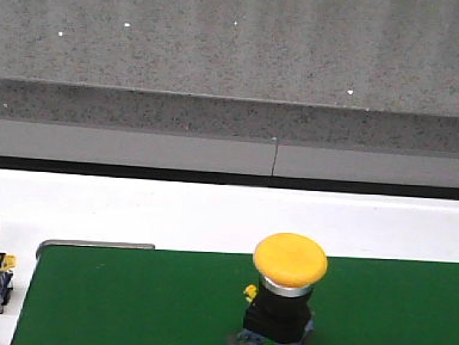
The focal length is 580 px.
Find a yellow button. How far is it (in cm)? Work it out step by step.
Position in the image: (290, 259)
Endpoints: (254, 260), (326, 260)
Apparent size = 326 - 254 = 72 px
Real size ≈ 3.6 cm
Depth = focal length · real size / apparent size = 580 · 3.6 / 72 = 29.0 cm
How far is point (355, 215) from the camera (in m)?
0.58
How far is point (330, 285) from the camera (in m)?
0.39
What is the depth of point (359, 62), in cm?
61.8
